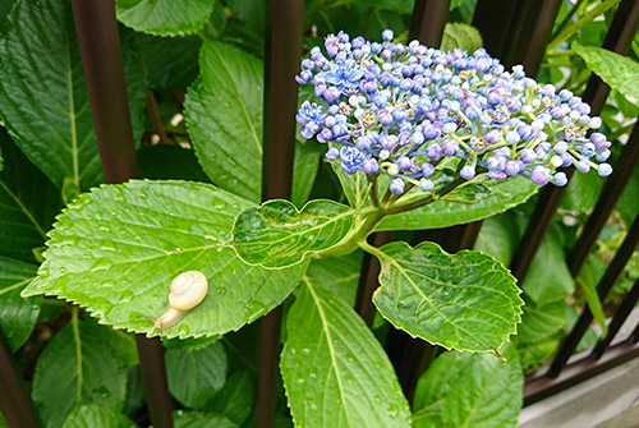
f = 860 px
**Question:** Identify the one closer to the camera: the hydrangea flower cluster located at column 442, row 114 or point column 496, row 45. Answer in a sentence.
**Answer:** Out of the hydrangea flower cluster located at column 442, row 114 and point column 496, row 45, closest to the camera is the hydrangea flower cluster located at column 442, row 114.

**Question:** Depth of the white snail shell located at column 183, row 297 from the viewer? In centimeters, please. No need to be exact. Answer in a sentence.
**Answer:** The distance between the lens and the white snail shell located at column 183, row 297 is 35 cm.

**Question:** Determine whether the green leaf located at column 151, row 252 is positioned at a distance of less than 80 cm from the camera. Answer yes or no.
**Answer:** Yes

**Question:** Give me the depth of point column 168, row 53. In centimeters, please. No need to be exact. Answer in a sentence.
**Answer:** The distance between the camera and point column 168, row 53 comes out to 52 cm.

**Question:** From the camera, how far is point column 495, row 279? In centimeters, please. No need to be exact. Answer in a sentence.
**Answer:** Measured from the camera, point column 495, row 279 is 37 cm away.

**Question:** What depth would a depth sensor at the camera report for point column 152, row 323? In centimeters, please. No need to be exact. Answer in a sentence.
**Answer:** From the viewpoint of this photo, point column 152, row 323 is 36 cm away.

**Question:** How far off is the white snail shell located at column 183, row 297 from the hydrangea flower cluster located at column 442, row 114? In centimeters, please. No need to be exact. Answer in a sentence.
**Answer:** The real-world distance between the hydrangea flower cluster located at column 442, row 114 and the white snail shell located at column 183, row 297 is approximately 13 cm.

